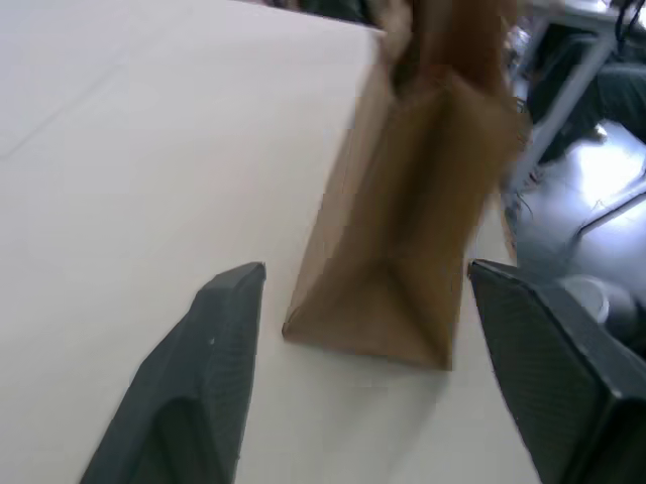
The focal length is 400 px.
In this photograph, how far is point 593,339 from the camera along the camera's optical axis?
0.062 metres

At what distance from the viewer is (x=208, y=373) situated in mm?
60

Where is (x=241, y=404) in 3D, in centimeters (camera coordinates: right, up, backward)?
(-1.5, -3.0, -7.4)

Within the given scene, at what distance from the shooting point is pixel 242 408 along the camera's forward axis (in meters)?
0.075

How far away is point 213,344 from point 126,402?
1.5 centimetres

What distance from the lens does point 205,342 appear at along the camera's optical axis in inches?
2.52

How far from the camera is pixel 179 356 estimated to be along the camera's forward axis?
0.062 metres

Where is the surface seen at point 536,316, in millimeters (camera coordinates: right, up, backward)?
(38, -13, -71)

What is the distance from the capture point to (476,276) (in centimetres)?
9.8

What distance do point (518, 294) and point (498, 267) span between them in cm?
1.5

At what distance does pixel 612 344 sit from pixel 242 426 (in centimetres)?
6.5

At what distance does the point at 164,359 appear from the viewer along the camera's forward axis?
0.206 ft

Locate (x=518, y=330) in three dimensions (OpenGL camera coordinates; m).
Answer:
(0.038, -0.017, -0.077)

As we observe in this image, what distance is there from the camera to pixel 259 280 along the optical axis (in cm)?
9.5

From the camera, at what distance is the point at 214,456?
62 millimetres
